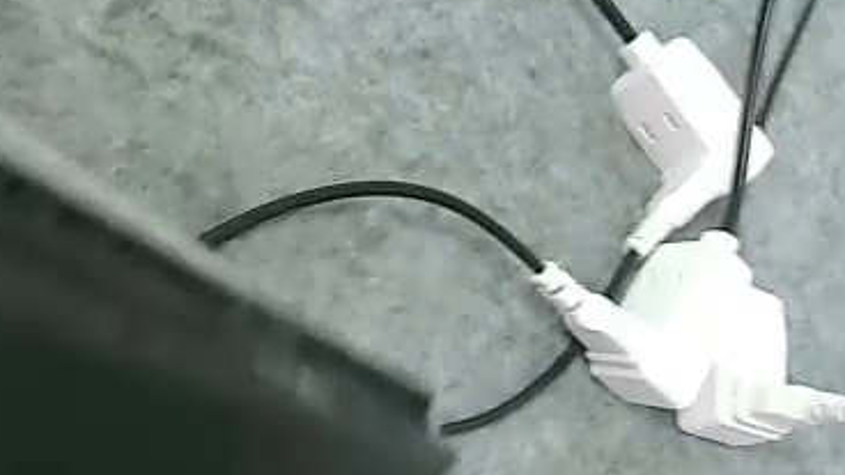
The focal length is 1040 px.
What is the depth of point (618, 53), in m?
0.35
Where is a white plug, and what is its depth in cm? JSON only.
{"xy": [678, 106], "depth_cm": 32.6}
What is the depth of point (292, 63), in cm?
28.6
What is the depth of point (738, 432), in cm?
32.1
